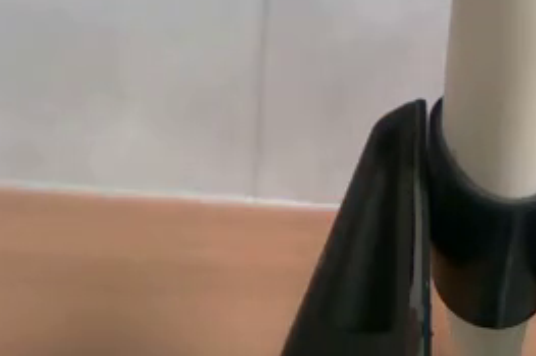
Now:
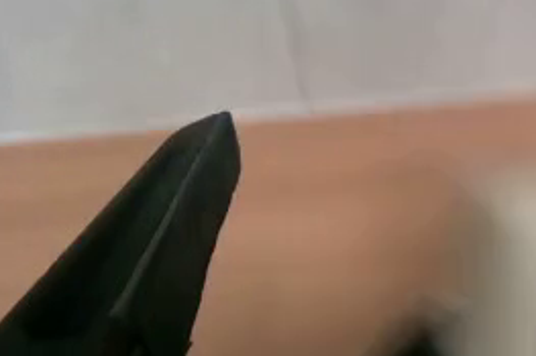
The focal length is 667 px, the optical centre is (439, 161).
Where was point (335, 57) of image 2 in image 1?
[286, 151]
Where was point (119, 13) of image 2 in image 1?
[93, 82]
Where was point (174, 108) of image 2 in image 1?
[124, 171]
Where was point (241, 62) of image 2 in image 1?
[198, 141]
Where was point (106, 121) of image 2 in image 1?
[55, 172]
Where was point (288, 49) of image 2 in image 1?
[244, 138]
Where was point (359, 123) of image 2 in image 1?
[299, 214]
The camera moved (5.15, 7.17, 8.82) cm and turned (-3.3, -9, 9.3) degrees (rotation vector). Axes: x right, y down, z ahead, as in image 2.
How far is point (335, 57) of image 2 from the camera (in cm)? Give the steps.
Same point in image 1: (286, 151)
Lens distortion: small
Corrected for the turn = (286, 151) rotated by (3.3, 9, -9.3) degrees = (390, 129)
Disparity in y = 129 − 57 = 72 px
Pixels from centre = 129 − 161 = -32 px
Depth = (focal length × move down − pixels from centre × move ahead) / disparity = (667 × 7.17 − (-32) × 8.82) / 72 = (4782.39 − (-282.24)) / 72 = 5064.63 / 72 = 70.3 cm
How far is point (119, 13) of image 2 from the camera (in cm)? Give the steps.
Same point in image 1: (93, 82)
Lens distortion: small
Corrected for the turn = (93, 82) rotated by (3.3, 9, -9.3) degrees = (204, 95)
Disparity in x = 204 − 119 = 85 px
Pixels from centre = 204 − 439 = -235 px
Depth = (focal length × move right − pixels from centre × move ahead) / disparity = (667 × 5.15 − (-235) × 8.82) / 85 = (3435.05 − (-2072.7)) / 85 = 5507.75 / 85 = 64.8 cm
